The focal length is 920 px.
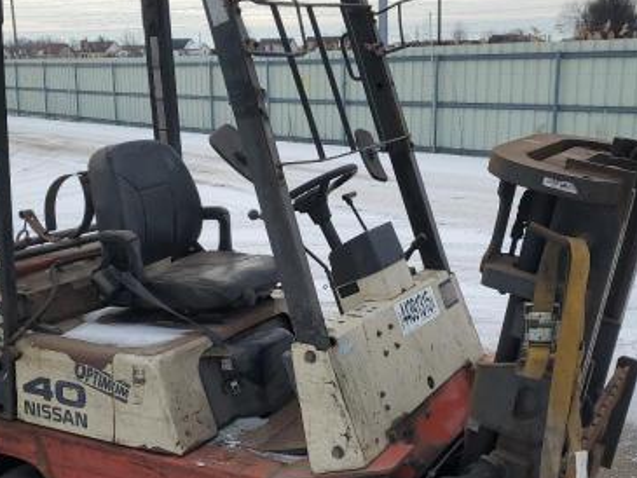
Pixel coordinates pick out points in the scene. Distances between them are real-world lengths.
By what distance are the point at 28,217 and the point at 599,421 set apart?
2.76 m

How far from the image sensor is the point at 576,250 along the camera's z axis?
257 cm

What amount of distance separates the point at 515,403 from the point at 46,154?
18987mm

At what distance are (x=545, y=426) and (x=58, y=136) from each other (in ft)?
77.0

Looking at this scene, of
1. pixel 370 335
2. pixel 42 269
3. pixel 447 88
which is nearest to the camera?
pixel 370 335

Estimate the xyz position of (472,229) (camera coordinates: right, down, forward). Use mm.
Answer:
(1869, -115, 11188)

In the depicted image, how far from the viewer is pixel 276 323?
160 inches

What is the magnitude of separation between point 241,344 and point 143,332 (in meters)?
0.39

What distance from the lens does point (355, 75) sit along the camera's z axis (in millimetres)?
3893

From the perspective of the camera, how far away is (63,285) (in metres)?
3.95

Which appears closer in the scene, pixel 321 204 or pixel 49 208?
pixel 321 204

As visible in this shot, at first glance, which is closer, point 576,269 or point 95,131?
point 576,269

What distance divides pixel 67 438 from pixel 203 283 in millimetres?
815

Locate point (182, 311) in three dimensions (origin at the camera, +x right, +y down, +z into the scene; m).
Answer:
(-0.56, 0.30, 3.80)

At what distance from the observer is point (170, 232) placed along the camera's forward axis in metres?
4.28

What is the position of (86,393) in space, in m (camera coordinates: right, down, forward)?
(-0.87, 0.58, 3.44)

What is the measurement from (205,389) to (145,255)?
0.92m

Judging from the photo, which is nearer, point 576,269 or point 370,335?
point 576,269

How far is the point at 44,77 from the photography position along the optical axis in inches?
1242

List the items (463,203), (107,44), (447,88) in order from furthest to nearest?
(107,44)
(447,88)
(463,203)

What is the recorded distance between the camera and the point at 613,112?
16.9 meters

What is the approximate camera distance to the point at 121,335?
3620 mm
